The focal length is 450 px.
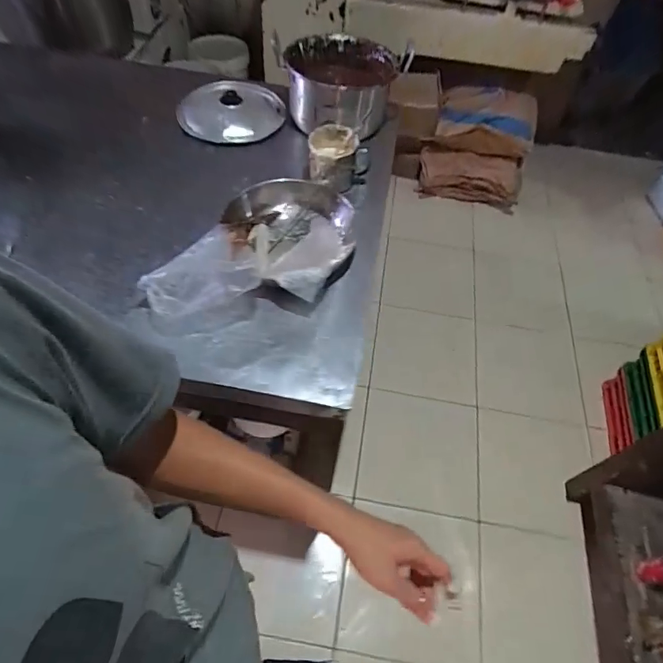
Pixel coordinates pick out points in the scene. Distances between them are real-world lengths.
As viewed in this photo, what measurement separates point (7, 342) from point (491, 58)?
238.6cm

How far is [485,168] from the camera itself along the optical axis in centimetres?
221.1

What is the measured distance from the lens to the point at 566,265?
210.3cm

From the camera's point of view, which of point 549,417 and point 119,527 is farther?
point 549,417

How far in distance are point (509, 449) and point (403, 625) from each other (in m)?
0.690

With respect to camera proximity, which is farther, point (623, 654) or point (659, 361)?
point (659, 361)

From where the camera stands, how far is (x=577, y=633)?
1300mm

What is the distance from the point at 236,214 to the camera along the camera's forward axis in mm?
905

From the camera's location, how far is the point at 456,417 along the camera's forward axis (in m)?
1.649

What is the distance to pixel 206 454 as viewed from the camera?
17.27 inches

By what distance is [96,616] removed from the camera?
8.66 inches

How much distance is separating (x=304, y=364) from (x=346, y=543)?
34.5 cm

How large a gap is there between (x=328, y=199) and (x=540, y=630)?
1.360 meters

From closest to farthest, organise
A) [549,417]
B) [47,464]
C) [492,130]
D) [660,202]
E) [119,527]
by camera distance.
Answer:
[47,464] < [119,527] < [549,417] < [492,130] < [660,202]

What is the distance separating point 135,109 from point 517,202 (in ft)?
5.887

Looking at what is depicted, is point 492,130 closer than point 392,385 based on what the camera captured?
No

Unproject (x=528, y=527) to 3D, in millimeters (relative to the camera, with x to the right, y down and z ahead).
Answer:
(629, 626, 1447)

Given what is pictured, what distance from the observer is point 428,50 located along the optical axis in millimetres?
2083

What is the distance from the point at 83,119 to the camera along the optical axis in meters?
1.148

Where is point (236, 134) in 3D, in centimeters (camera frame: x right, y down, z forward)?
(-23.0, -48.0, 110.1)

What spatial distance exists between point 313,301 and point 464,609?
3.674ft

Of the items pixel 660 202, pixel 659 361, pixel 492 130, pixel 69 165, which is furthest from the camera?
pixel 660 202

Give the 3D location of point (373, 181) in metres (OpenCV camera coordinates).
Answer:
(0.097, -0.344, 1.038)
